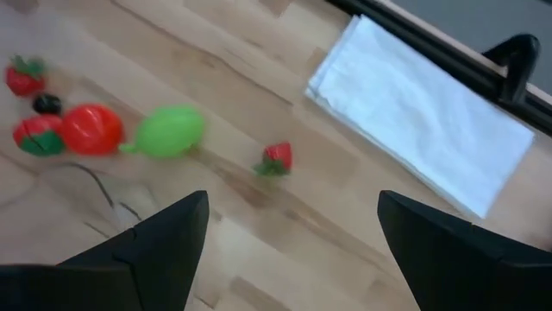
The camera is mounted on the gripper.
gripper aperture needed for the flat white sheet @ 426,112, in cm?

11.6 centimeters.

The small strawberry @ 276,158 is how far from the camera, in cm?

27.9 centimeters.

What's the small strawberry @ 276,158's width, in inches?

1.2 inches.

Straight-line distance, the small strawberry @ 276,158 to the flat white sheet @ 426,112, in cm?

17.8 centimeters.

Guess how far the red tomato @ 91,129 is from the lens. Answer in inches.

10.7 inches.

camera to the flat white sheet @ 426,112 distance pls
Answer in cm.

31.2 centimeters.

